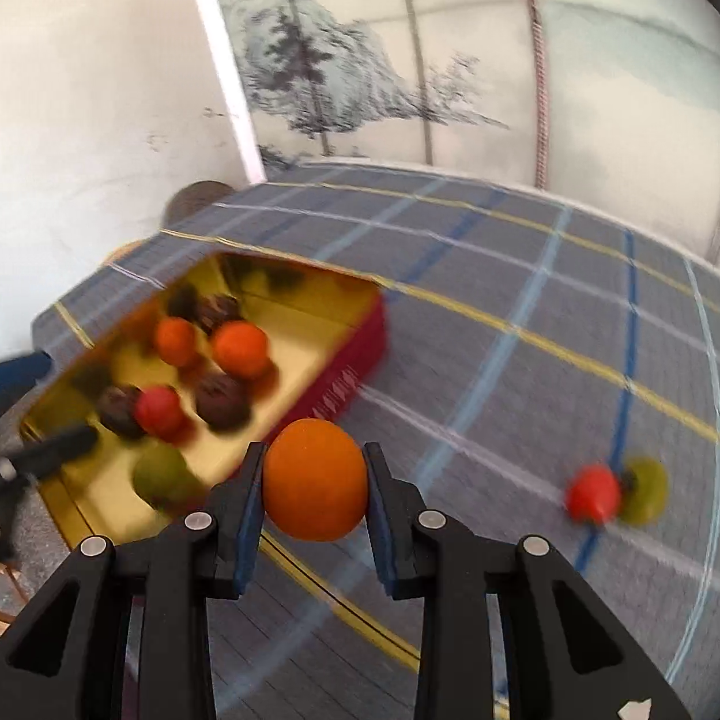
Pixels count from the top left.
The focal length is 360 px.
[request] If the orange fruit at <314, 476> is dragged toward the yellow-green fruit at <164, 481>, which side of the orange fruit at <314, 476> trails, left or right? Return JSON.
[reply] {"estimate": "right"}
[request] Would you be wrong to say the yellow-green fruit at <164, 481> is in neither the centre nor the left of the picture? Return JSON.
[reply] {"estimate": "yes"}
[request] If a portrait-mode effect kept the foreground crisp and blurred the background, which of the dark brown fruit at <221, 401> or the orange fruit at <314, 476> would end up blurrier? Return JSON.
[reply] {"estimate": "the dark brown fruit"}
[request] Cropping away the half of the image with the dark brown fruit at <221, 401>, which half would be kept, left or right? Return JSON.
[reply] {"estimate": "right"}
